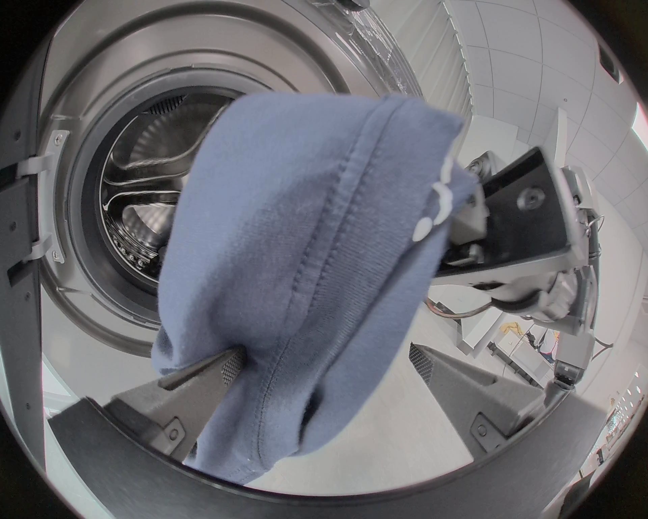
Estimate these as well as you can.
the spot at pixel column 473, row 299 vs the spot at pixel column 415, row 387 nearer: The spot at pixel column 415, row 387.
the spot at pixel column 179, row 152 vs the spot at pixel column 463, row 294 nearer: The spot at pixel column 179, row 152.
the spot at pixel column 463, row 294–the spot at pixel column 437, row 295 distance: 1.3 ft.
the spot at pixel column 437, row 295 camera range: 7.1 ft.
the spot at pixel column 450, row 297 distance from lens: 6.8 ft.
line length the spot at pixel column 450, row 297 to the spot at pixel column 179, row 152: 9.4 ft.
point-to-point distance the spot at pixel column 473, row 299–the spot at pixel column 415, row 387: 6.8 ft.
